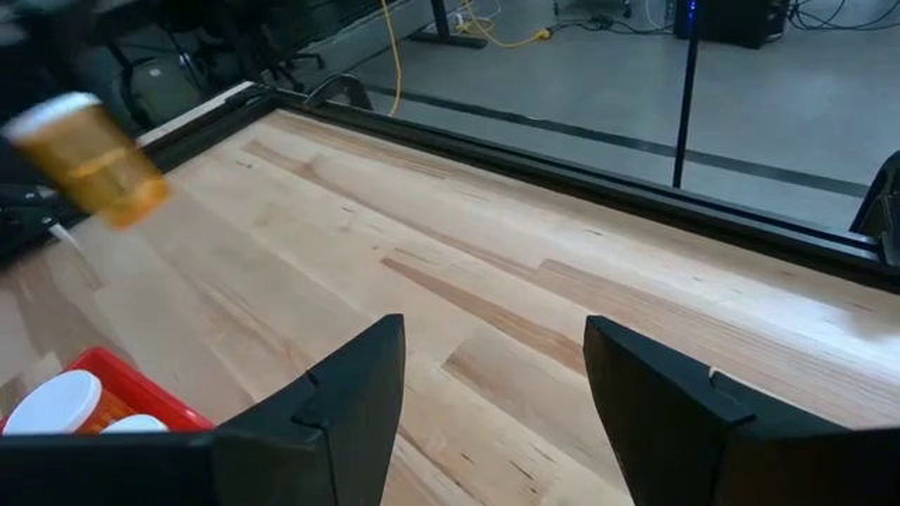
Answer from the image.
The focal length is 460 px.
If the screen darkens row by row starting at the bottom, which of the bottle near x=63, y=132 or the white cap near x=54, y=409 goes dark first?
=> The white cap.
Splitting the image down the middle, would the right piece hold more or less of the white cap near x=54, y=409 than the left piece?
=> Less.
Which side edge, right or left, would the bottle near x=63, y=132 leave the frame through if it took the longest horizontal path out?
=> Right.
